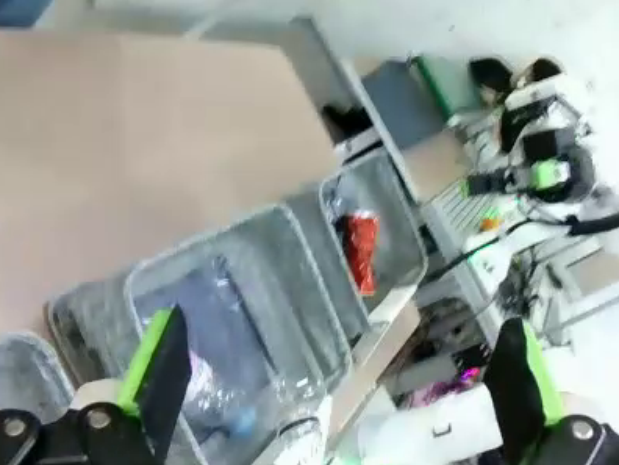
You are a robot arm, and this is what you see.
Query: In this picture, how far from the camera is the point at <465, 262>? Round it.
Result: about 201 cm
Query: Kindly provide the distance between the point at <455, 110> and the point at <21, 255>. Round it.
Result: about 168 cm
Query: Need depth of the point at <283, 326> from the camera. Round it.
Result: about 67 cm
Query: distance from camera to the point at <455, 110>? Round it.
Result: about 190 cm
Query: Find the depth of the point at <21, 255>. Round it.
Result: about 47 cm
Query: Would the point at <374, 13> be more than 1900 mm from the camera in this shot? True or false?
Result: true
